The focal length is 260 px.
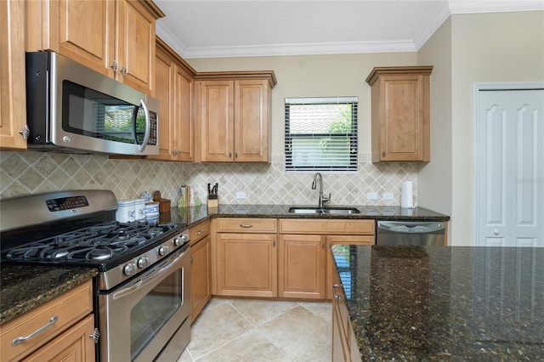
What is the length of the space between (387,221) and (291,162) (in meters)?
1.29

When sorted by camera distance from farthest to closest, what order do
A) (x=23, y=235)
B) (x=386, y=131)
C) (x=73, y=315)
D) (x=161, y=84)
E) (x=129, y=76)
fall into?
(x=386, y=131) → (x=161, y=84) → (x=129, y=76) → (x=23, y=235) → (x=73, y=315)

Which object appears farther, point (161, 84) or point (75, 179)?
point (161, 84)

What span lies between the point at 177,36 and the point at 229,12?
787 millimetres

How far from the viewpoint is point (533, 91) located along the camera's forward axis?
2246 mm

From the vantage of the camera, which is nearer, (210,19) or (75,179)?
(75,179)

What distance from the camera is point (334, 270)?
50.8 inches

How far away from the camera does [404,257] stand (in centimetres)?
123

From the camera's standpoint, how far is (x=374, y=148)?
2996mm

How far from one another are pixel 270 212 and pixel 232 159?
0.74 metres

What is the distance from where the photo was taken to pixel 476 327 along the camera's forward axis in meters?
0.68

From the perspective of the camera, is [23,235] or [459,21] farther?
[459,21]

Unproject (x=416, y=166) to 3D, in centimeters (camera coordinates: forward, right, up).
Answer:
(302, 169, 17)

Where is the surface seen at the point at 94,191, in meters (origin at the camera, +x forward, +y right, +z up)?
(1.83, -1.25, -0.07)

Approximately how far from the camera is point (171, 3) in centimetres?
234

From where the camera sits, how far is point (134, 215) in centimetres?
209

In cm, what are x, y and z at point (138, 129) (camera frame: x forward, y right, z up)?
(169, -88, 34)

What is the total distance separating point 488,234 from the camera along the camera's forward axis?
2.31 metres

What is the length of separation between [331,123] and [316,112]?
0.22 m

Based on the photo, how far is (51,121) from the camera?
1.11 m

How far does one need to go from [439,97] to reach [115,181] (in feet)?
10.0

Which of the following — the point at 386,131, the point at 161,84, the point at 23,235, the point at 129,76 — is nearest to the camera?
the point at 23,235

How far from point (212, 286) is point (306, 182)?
1.57 m
